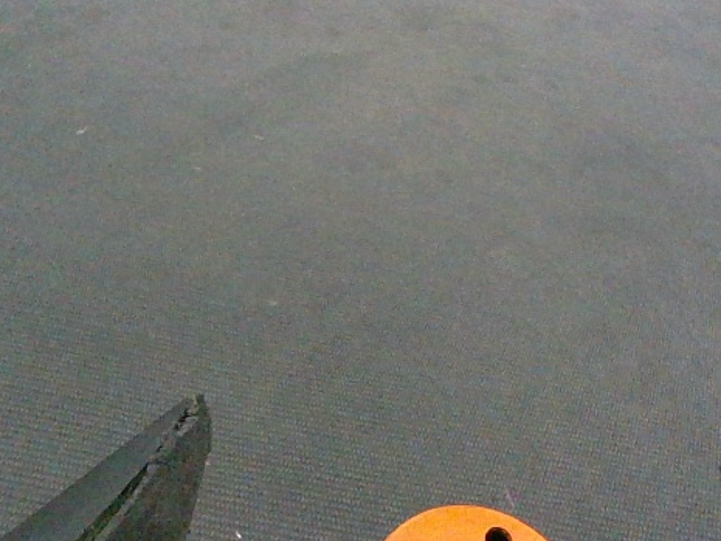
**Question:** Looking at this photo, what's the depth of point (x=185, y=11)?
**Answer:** 0.545 m

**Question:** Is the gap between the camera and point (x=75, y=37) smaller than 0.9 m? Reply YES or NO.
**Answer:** YES

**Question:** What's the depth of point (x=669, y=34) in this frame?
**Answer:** 0.683 m

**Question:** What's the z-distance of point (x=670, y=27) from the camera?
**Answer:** 0.707 m

